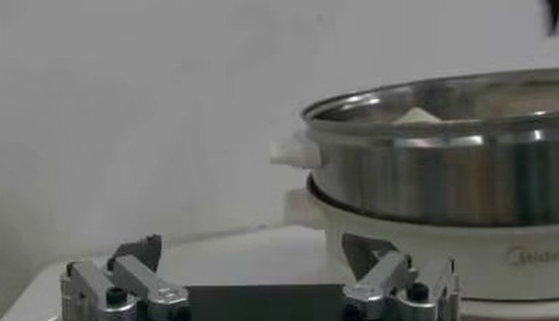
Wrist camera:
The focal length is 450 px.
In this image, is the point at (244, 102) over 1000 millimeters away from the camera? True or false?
false
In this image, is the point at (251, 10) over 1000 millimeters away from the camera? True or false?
false
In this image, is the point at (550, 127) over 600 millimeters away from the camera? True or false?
false
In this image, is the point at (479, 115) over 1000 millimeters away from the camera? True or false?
false
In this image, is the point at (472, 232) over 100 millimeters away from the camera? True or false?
true
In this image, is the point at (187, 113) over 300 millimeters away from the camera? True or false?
true
